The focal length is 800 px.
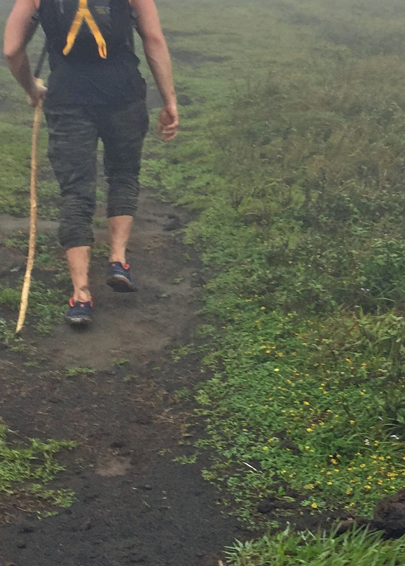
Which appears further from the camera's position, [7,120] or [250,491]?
[7,120]

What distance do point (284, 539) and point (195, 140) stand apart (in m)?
8.13

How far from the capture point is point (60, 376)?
16.8ft

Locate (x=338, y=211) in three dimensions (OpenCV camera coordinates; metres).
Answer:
(1.34, -0.70, 7.73)

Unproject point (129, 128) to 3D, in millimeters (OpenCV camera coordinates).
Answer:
(-563, -1190, 6092)

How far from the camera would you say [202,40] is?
18.3m

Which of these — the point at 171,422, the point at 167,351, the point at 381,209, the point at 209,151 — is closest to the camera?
the point at 171,422

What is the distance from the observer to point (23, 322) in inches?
228

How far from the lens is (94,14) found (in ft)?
18.0

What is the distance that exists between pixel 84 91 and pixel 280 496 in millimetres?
3326

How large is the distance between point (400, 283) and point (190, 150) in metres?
5.20

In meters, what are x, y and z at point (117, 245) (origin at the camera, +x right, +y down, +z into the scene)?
(-0.66, -0.31, 6.31)

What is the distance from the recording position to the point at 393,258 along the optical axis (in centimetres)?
608

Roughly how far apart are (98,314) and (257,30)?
15359mm

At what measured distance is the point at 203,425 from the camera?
4555mm

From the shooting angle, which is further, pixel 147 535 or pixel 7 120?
pixel 7 120

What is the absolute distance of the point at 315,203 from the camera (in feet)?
26.0

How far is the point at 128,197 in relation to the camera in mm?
6325

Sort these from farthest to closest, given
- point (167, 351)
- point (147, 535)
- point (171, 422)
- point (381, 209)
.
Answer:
point (381, 209)
point (167, 351)
point (171, 422)
point (147, 535)

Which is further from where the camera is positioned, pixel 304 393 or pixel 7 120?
pixel 7 120

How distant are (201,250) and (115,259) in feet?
4.67

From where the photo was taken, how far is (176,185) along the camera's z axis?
946 centimetres

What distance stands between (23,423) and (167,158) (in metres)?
6.47
